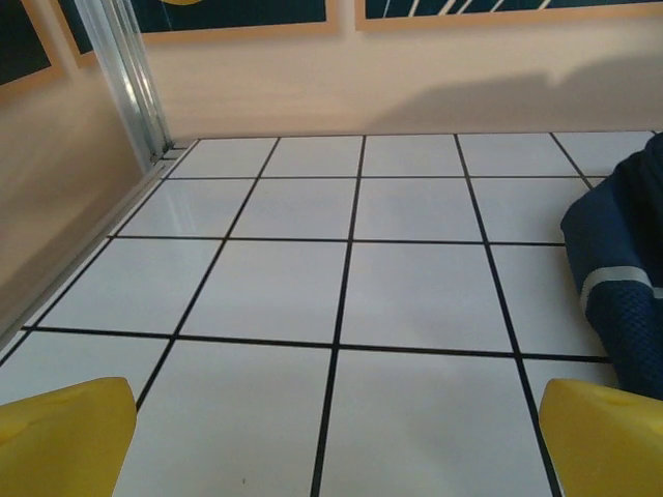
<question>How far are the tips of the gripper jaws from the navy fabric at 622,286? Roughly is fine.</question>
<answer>18 cm</answer>
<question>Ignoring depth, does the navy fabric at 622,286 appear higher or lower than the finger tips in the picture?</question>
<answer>higher</answer>
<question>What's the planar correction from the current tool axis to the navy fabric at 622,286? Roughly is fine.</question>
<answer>right: 14 cm / down: 3 cm</answer>
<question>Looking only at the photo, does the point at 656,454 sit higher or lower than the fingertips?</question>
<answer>lower</answer>
